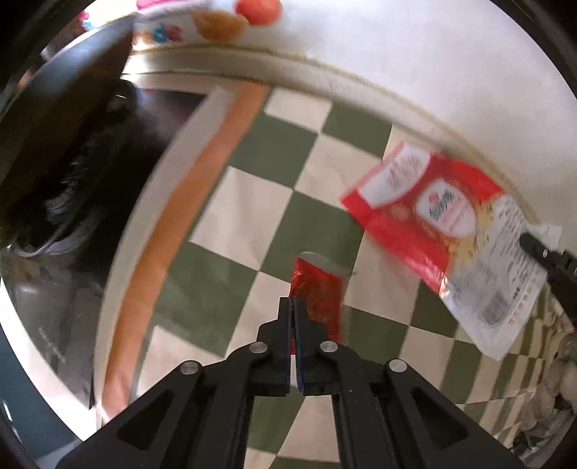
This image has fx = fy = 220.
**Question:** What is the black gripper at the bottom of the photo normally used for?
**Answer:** It is used for grasping and picking up objects.

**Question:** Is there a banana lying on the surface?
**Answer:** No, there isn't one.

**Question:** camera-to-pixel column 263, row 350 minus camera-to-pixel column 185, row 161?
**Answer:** -126mm

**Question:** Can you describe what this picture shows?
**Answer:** A black gripper reaches over a green and white checkered surface with red and white packets on it, next to a shiny black object on the left.

